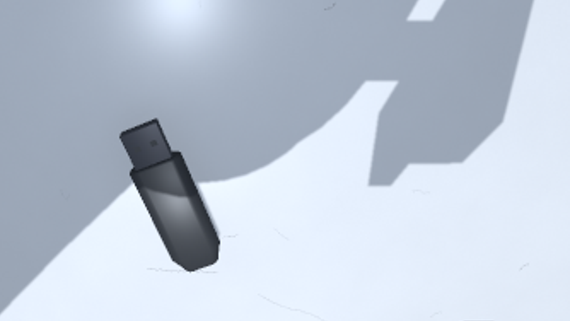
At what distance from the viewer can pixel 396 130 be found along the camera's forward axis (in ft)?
0.538

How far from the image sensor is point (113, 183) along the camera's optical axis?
152mm

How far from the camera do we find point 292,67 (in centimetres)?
15.0

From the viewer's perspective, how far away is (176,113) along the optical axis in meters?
0.148

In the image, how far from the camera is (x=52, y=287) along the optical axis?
0.162 metres

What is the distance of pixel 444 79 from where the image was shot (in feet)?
0.527

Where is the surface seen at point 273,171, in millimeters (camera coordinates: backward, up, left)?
(-161, -4, 4)

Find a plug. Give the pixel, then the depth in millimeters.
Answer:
(171,197), 150 millimeters

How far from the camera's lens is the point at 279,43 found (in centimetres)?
14.7

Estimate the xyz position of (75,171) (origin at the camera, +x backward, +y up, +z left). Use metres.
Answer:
(-0.148, -0.003, 0.065)

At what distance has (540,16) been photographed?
0.159 metres
